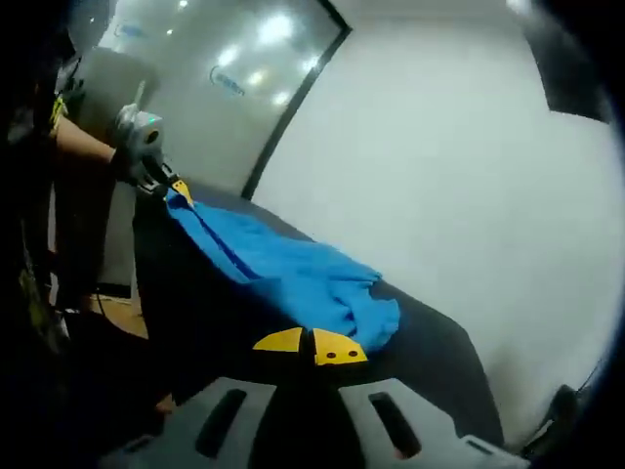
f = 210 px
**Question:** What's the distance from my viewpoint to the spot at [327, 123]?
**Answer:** 98.7 centimeters

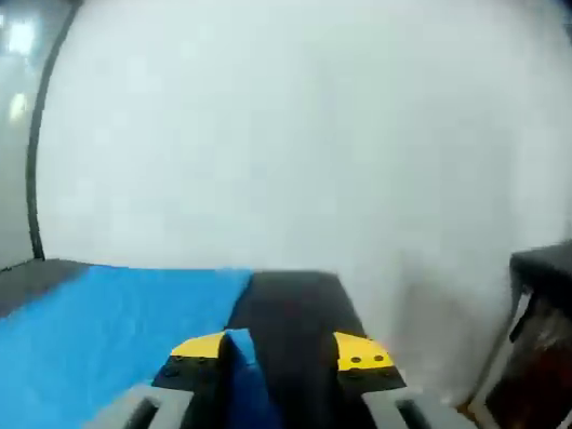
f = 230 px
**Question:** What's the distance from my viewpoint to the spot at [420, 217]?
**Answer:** 52.8 centimeters

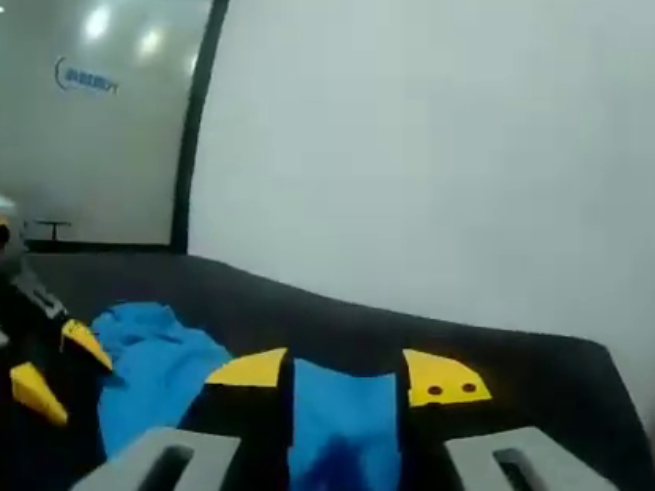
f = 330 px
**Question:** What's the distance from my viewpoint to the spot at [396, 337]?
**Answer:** 53.6 centimeters

